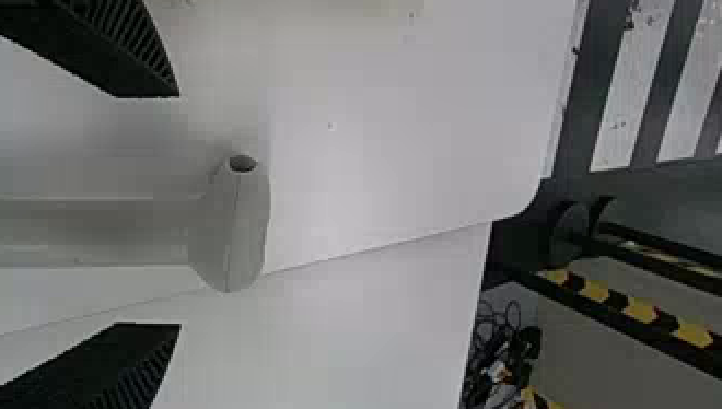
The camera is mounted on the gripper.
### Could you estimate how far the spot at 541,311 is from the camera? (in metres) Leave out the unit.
2.28

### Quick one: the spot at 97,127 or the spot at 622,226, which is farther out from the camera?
spot at 622,226

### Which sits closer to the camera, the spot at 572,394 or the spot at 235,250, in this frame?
spot at 235,250

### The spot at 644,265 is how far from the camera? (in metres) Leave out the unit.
1.93

